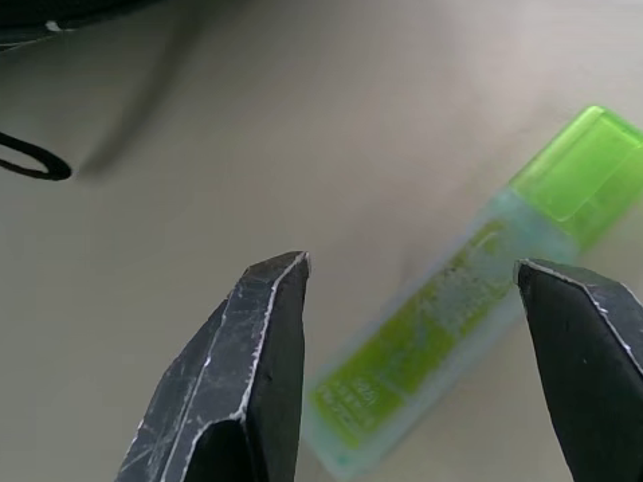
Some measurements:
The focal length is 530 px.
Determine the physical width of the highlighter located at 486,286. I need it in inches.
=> 0.9 in.
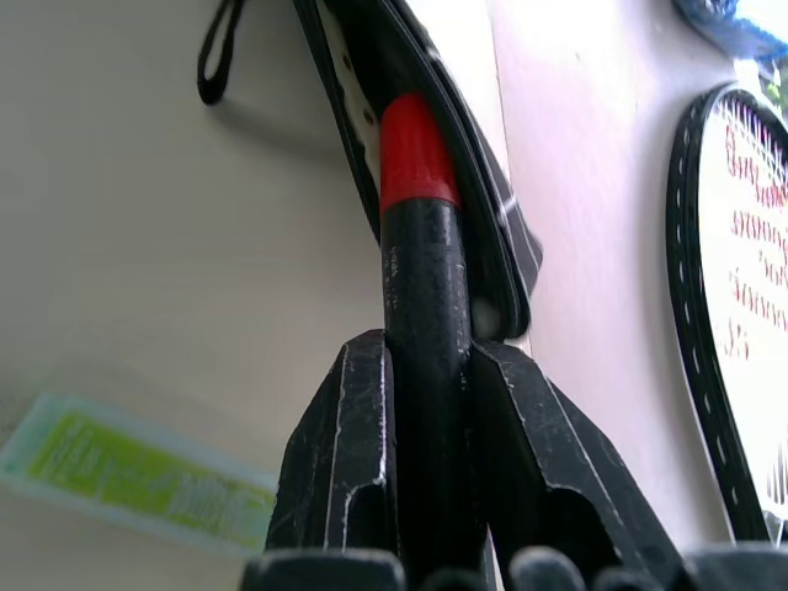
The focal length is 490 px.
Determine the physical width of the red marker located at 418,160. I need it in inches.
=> 0.6 in.
